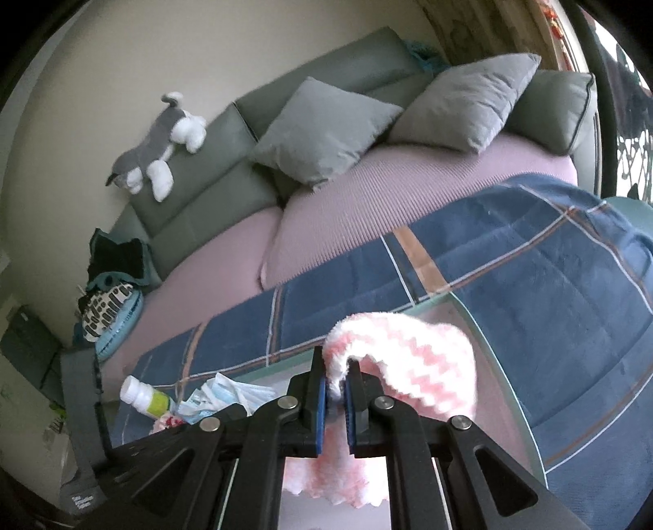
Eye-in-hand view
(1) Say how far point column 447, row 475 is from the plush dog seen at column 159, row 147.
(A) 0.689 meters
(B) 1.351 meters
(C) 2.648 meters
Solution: (B) 1.351 meters
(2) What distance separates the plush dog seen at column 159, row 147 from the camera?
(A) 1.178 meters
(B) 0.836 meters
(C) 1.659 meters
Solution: (B) 0.836 meters
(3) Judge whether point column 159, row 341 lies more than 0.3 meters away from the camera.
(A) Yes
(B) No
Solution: (A) Yes
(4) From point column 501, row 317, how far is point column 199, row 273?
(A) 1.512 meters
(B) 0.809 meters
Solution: (B) 0.809 meters
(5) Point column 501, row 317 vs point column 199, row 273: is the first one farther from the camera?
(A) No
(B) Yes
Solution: (A) No
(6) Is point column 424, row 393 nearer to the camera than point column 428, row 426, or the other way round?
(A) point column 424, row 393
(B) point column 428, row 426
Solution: (B) point column 428, row 426
